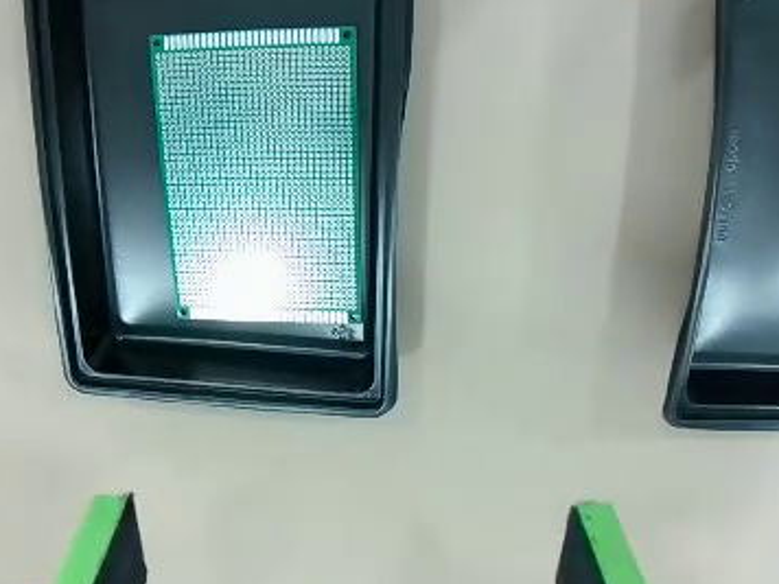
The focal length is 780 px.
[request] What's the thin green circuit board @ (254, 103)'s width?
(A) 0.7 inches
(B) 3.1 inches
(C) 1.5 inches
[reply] (B)
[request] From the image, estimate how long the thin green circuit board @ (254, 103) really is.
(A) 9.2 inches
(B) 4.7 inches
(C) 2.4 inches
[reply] (B)
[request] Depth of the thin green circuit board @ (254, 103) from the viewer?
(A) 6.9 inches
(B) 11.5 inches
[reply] (B)
